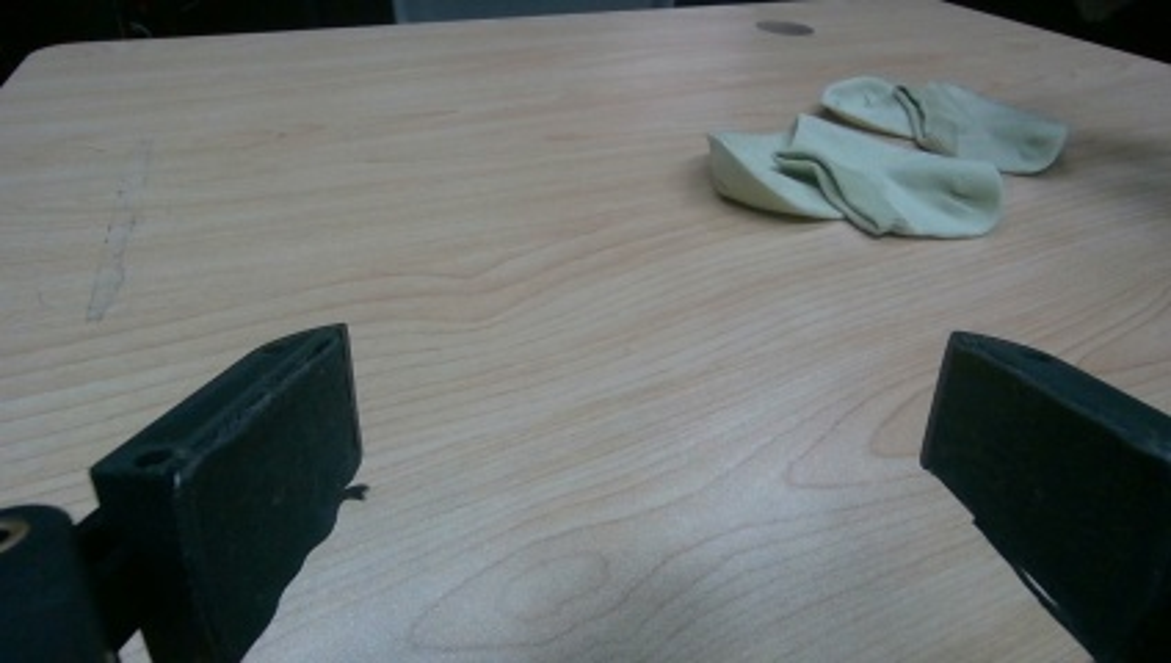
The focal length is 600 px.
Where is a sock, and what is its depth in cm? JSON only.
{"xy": [962, 125], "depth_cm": 34.7}
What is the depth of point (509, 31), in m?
0.486
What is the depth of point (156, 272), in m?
0.216
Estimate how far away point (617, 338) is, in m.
0.198
